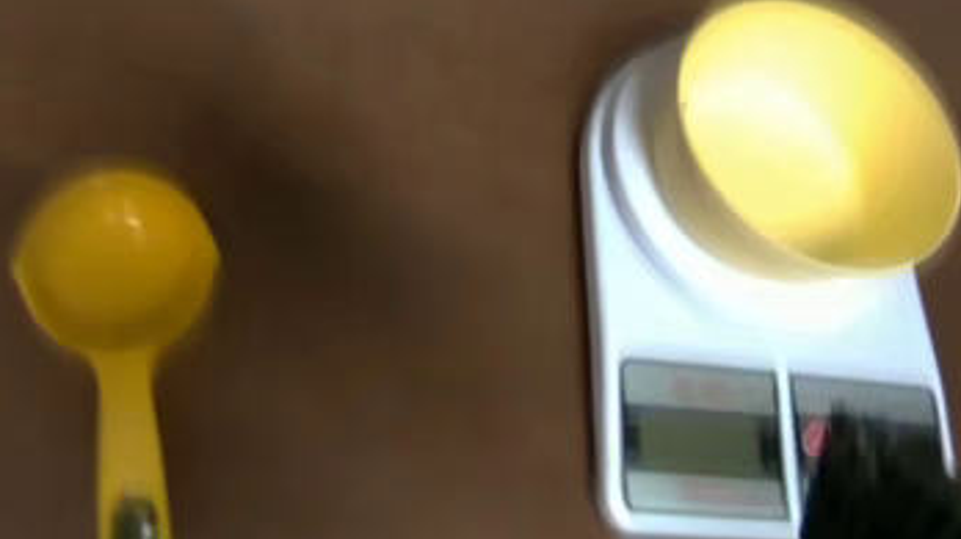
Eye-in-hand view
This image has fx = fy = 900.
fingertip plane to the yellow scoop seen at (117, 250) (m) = 0.201
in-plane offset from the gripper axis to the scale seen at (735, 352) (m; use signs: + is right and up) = [+0.135, -0.153]
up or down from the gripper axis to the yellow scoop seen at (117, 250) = down
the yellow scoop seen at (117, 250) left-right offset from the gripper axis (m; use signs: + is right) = -0.099
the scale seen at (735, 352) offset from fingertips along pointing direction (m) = 0.215
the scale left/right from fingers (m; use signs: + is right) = +0.135
